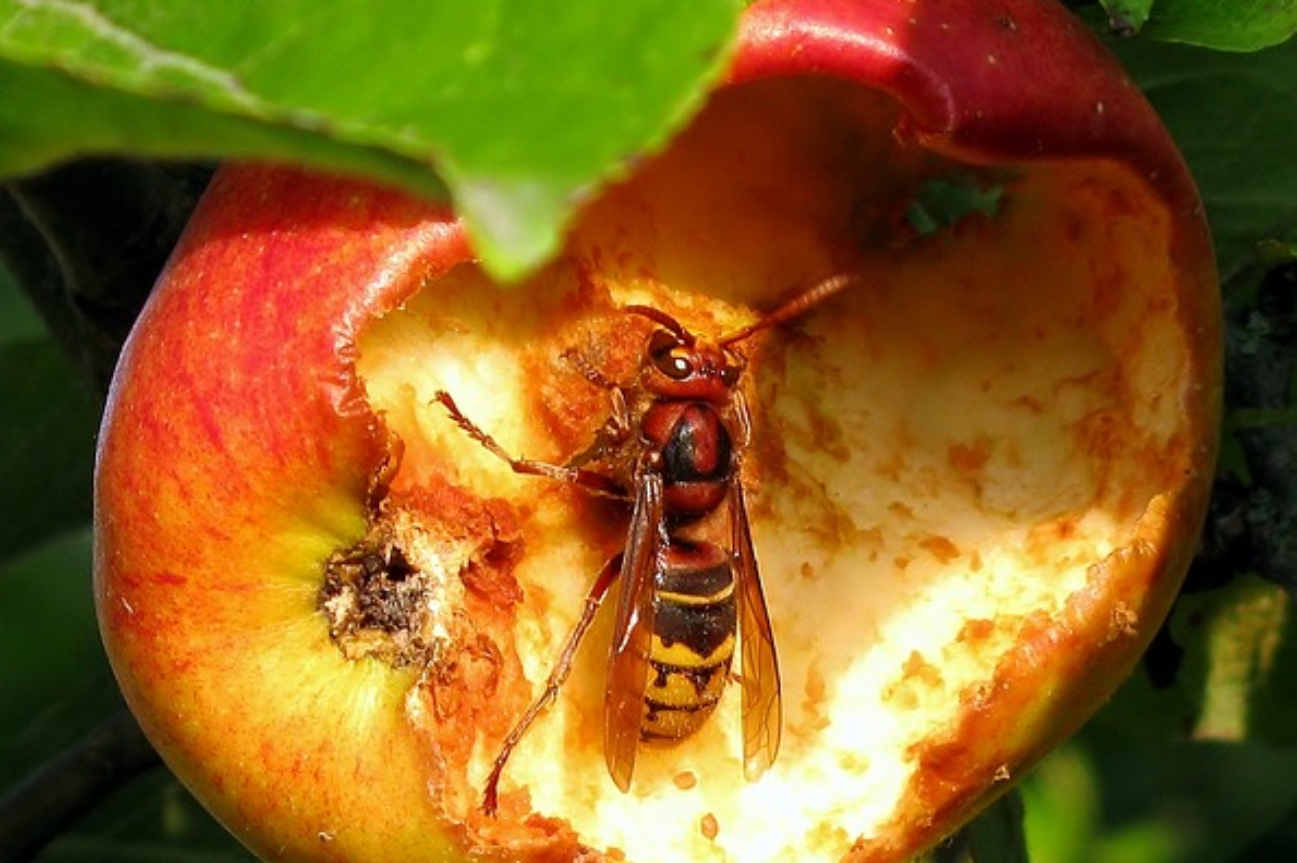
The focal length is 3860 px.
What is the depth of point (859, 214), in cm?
24.5
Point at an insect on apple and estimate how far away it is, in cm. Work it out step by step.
Location: (672, 548)
Edges: (628, 789), (683, 325)
Apparent span = √((683 − 628)² + (789 − 325)²) = 467 px
True span ≈ 2.9 cm
Distance from the camera = focal length × true span / apparent span = 3860 × 2.9 / 467 = 24.0 cm
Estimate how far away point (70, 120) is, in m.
0.159
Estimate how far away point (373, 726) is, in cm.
21.3
